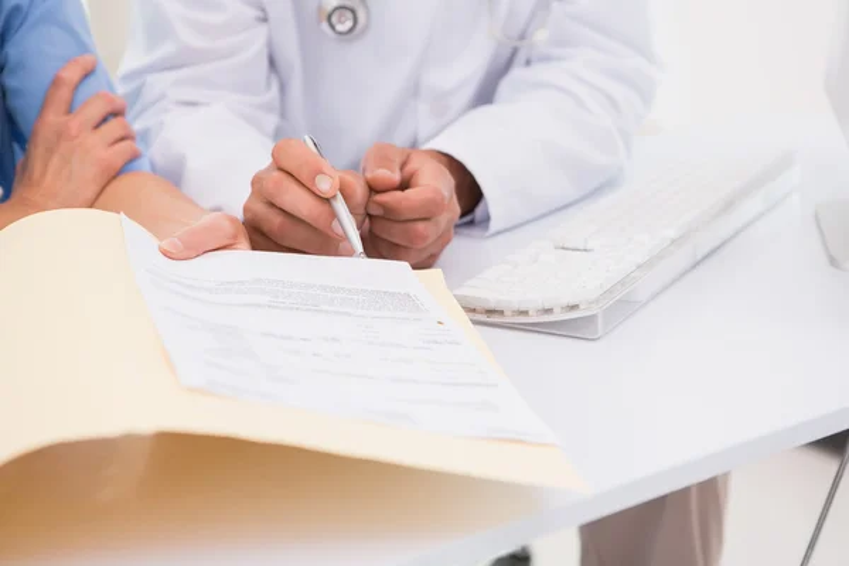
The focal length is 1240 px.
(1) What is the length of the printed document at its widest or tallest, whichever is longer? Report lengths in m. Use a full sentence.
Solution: The maximum extent of the printed document is roughly 0.259 m.
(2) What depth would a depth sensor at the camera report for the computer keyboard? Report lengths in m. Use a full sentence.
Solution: Measured from the camera, the computer keyboard is 0.974 m away.
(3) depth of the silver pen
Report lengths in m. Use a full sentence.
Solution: Seen from the camera, the silver pen lies at a depth of 0.933 m.
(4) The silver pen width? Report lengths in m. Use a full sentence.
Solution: The true width of the silver pen is 0.011 m.
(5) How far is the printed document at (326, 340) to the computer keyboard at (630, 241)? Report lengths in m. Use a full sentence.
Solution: The printed document at (326, 340) and the computer keyboard at (630, 241) sit about 0.329 m from each other.
